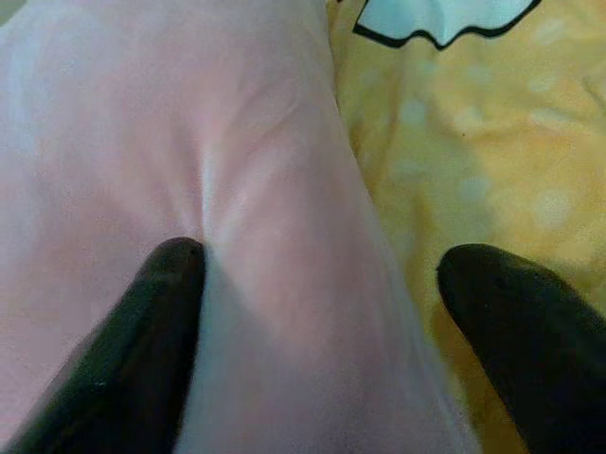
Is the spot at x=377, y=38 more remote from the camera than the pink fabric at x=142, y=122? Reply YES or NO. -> YES.
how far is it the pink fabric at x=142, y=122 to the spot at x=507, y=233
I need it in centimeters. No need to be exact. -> ~12 cm.
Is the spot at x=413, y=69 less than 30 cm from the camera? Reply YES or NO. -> YES.
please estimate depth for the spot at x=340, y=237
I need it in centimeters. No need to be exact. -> ~9 cm.
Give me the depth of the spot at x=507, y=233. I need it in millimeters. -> ~123 mm.
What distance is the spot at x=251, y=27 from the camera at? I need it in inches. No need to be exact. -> ~5 in.
